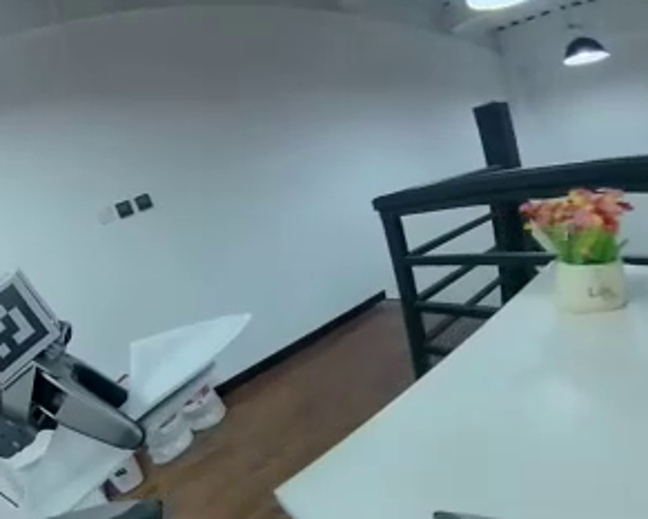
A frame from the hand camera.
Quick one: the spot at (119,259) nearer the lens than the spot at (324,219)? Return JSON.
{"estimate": true}
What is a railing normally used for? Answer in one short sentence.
It keeps people from falling and gives them something to hold.
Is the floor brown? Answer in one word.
Yes
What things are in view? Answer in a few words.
Potted flowers, white table, black railing, hanging lamp, white buckets, gripper with a black-and-white marker
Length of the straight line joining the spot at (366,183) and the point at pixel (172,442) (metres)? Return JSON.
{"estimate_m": 2.57}
